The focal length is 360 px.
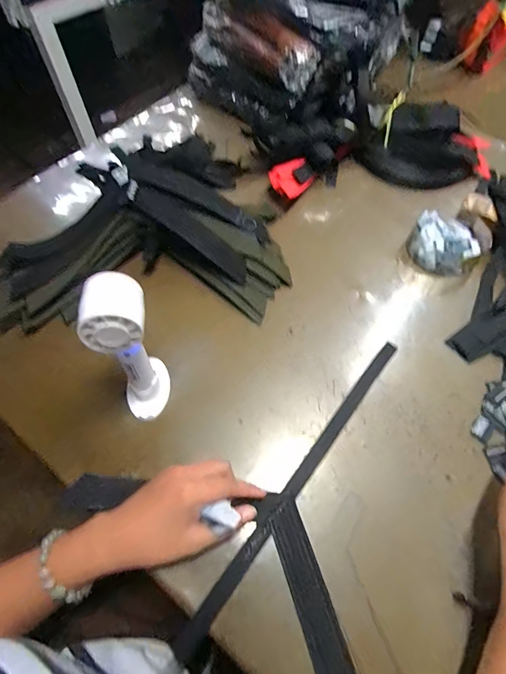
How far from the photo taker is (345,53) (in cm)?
53.7

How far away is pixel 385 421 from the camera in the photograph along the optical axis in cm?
39.3

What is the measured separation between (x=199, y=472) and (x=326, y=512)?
0.439 feet

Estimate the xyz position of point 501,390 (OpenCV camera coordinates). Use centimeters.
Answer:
(28.4, 6.1, 40.9)

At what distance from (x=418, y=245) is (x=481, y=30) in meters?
0.60

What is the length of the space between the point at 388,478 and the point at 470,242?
354 millimetres

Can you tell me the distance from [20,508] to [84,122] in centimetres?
122.8

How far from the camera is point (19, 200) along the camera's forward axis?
59.1cm

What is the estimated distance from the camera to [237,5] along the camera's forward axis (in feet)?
1.93

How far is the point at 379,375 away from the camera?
41.9 centimetres

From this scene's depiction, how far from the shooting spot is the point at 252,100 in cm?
62.8

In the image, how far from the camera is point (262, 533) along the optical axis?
1.111 ft

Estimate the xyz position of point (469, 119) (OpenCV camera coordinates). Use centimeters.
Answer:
(36.9, -37.2, 61.0)

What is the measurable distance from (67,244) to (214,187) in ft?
0.78

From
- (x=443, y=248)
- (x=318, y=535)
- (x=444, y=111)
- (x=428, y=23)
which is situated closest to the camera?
(x=318, y=535)

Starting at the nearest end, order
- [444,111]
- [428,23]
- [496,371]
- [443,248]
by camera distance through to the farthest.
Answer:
[496,371], [443,248], [444,111], [428,23]

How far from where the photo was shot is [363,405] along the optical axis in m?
0.40

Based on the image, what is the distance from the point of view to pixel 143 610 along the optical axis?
1.323ft

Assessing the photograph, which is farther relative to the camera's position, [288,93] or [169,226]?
[288,93]

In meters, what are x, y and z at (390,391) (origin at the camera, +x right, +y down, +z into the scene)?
(0.158, 0.063, 0.411)

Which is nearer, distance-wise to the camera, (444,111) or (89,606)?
(89,606)

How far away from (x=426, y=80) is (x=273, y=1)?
1.223 feet

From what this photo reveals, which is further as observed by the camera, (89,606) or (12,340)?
(12,340)
